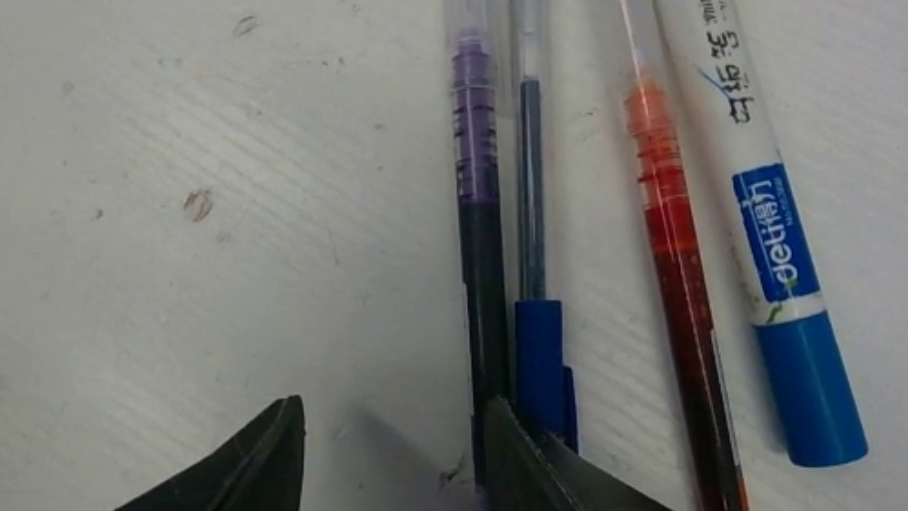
Q: Do we move right or left to line up with the blue pen located at (543, 391)? Reply in plain English.
A: With the gripper as reference, the blue pen located at (543, 391) sits to the right.
Q: How far left or right of the fingertips is the blue cap located at (803, 355)? Use mm. Reply in plain English.
A: The lateral shift required before the jaws line up with the blue cap located at (803, 355) is 85 mm to the right.
